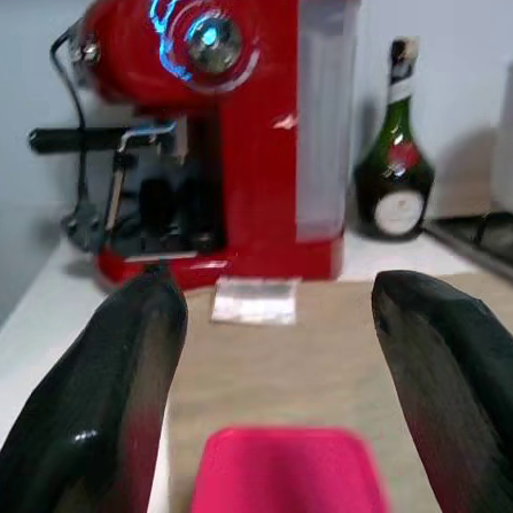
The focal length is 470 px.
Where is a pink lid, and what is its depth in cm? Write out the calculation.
Position in the image: (284, 467)
Edge pixels: (199, 469), (378, 469)
Apparent size = 378 − 199 = 179 px
Physical size ≈ 6.3 cm
Depth = focal length × physical size ÷ apparent size = 470 × 6.3 ÷ 179 = 16.5 cm
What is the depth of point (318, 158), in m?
0.430
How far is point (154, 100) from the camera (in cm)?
39.6
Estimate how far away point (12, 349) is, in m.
0.376
